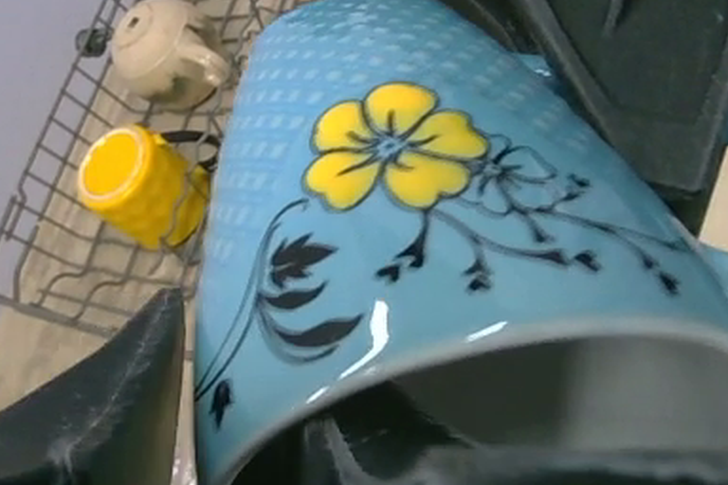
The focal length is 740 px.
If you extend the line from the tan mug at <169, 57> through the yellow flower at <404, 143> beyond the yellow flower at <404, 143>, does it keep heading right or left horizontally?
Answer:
Right
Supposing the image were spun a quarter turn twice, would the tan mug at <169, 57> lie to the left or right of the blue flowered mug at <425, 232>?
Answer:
Right
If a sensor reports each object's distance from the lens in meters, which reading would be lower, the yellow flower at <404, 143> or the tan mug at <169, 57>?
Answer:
The yellow flower
